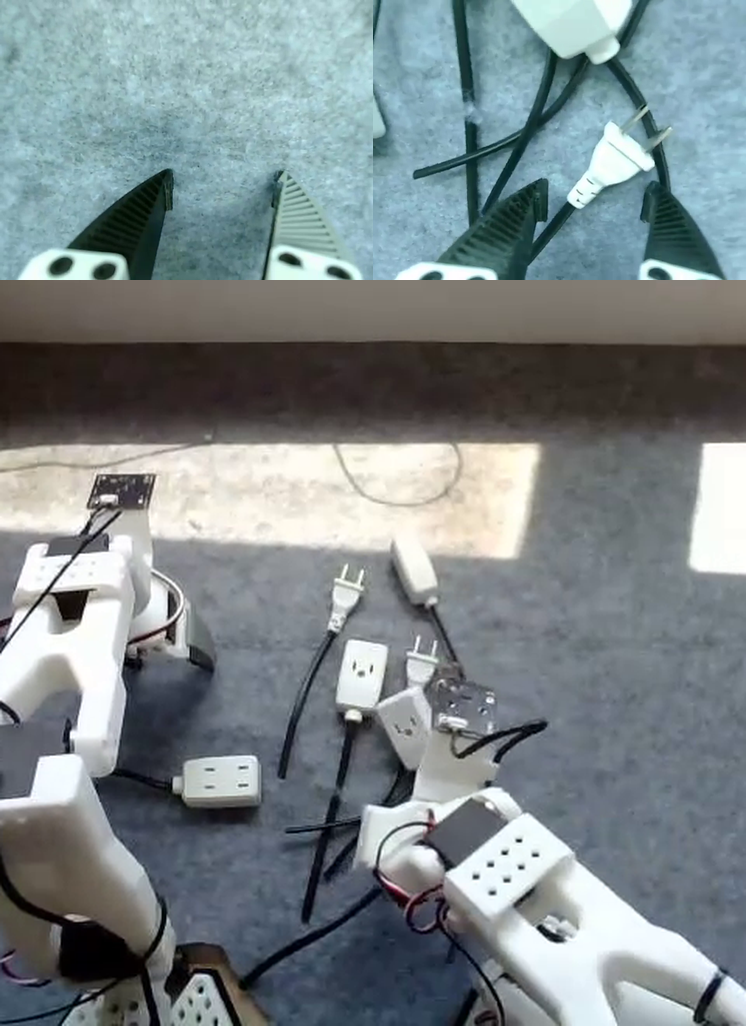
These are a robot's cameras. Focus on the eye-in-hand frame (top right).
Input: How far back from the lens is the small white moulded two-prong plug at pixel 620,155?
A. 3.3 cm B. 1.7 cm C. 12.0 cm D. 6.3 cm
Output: C
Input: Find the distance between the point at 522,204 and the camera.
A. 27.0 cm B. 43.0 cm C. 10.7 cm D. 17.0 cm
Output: C
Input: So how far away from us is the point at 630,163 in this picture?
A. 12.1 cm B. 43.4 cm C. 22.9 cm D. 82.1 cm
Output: A
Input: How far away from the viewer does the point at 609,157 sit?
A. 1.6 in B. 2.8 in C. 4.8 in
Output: C
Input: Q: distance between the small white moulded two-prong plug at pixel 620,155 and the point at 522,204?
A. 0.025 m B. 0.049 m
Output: B
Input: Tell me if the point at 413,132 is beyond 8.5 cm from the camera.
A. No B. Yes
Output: B
